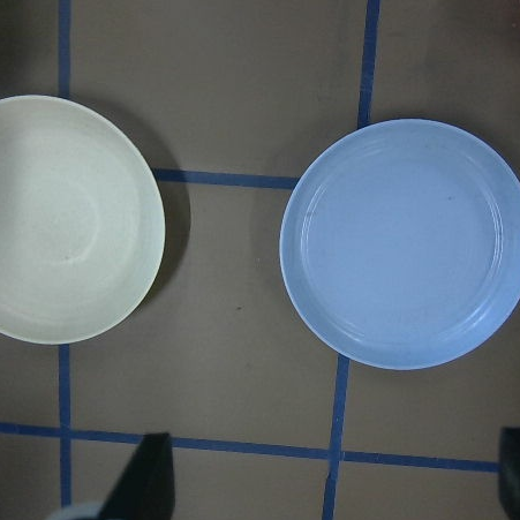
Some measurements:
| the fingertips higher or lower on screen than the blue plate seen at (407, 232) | lower |
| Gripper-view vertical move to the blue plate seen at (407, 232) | up |
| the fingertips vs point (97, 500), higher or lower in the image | higher |
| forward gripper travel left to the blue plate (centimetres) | 28.9 |
